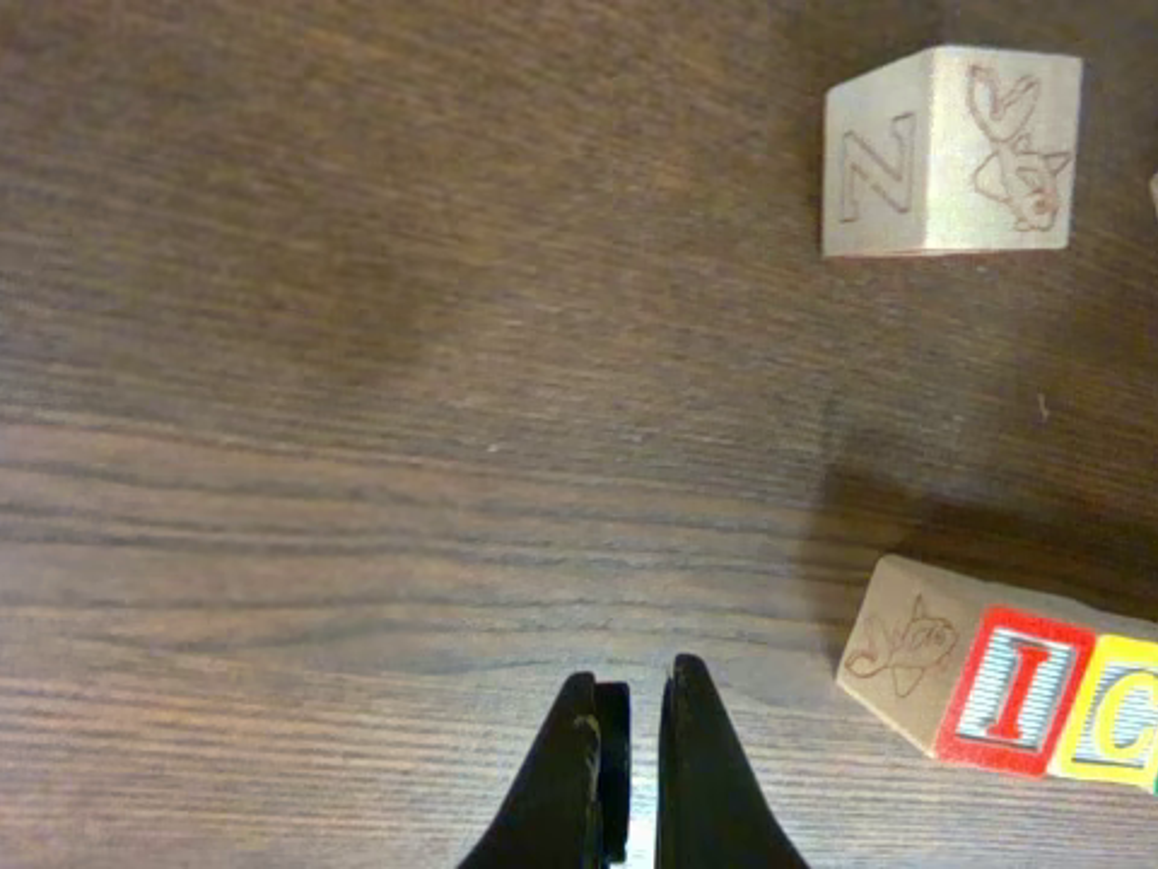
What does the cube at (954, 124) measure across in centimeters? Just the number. 4.0
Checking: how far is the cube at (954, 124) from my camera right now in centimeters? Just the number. 11.9
